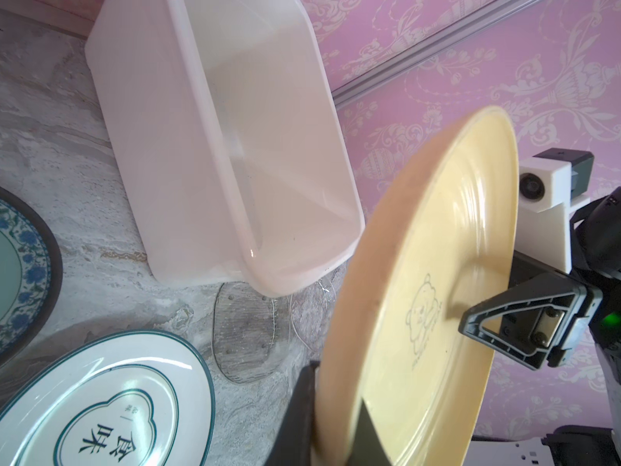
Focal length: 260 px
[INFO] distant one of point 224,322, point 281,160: point 281,160
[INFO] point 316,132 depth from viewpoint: 15.3 inches
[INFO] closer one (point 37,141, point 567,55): point 37,141
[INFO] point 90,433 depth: 9.4 inches
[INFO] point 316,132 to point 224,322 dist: 11.2 inches
